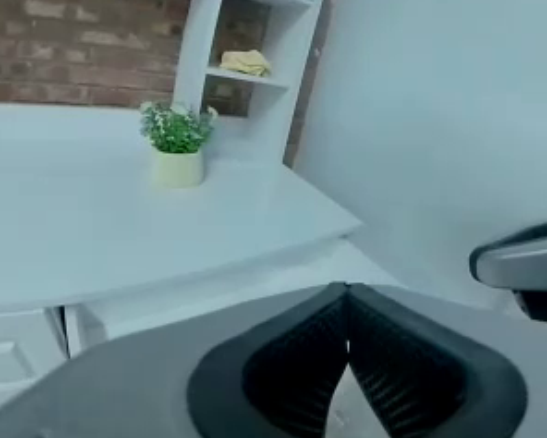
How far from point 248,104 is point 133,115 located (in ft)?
1.454

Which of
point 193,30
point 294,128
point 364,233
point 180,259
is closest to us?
point 180,259

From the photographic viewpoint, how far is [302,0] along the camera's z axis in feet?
2.013

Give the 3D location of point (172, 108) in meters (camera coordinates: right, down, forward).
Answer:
(-0.216, -0.217, 0.550)

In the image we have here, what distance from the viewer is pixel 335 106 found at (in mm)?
1074

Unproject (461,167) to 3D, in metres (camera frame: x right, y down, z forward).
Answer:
(0.550, -0.133, 0.697)

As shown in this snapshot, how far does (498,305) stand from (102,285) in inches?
37.28

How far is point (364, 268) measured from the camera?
0.640 m

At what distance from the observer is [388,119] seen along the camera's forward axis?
2.871 ft

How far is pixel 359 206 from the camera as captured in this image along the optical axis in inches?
42.18

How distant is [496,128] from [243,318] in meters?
0.828

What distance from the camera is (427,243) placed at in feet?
2.786

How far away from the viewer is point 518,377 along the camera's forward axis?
0.042 meters

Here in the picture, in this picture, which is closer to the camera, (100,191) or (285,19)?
(100,191)

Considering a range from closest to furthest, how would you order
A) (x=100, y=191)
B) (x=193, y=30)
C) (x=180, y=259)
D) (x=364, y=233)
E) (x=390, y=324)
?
(x=390, y=324) < (x=180, y=259) < (x=100, y=191) < (x=193, y=30) < (x=364, y=233)

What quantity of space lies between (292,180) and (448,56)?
2.036ft

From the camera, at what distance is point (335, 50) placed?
101.6 centimetres

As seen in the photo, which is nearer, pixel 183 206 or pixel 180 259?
pixel 180 259

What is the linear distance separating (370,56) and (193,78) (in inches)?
25.98

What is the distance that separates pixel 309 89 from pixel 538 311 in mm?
1205

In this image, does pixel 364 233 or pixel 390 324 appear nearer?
pixel 390 324

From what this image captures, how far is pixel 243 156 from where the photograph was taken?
87.4cm

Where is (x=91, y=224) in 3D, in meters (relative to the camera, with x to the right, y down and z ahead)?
(-0.317, 0.022, 0.479)
